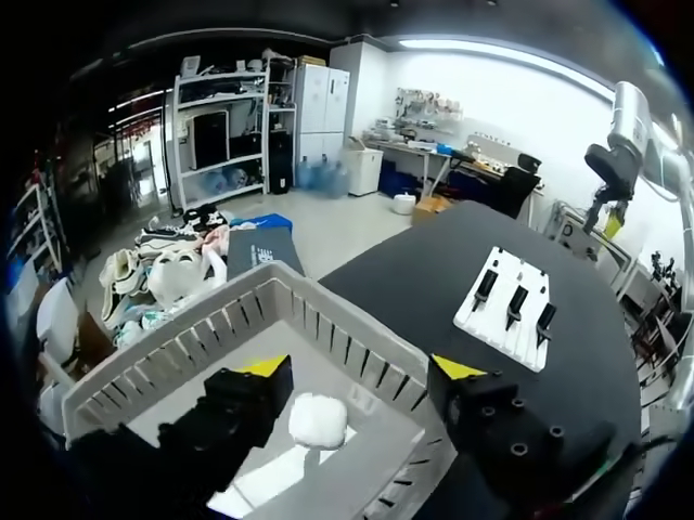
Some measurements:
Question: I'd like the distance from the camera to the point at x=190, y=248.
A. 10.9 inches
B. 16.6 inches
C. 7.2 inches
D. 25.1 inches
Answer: D

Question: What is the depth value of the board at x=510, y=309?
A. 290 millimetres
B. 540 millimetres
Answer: A

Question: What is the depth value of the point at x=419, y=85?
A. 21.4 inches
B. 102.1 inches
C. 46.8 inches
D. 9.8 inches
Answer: B

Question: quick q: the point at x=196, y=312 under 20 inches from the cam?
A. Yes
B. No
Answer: A

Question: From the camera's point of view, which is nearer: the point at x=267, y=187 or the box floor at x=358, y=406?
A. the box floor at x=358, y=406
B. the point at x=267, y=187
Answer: A

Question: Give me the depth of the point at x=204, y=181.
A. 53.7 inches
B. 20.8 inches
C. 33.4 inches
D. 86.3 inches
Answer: D

